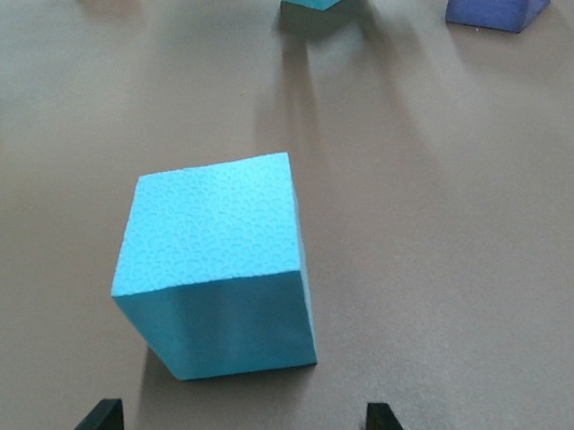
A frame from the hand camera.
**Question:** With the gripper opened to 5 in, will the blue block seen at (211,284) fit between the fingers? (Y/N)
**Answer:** Y

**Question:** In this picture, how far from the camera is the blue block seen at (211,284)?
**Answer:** Approx. 12.9 cm

